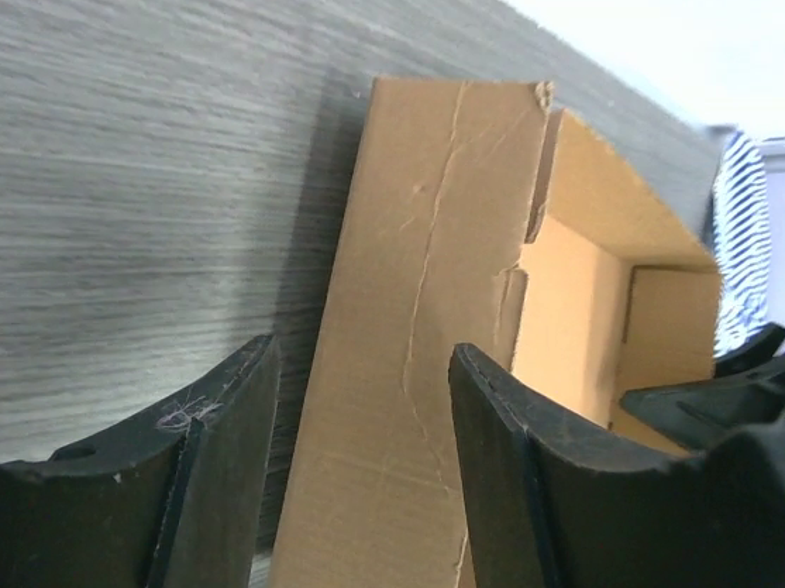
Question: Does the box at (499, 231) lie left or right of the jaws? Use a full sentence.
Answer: To center on the box at (499, 231), the arm must translate right.

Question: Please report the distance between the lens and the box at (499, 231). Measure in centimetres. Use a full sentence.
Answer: From the viewpoint of this photo, the box at (499, 231) is 17.3 cm away.

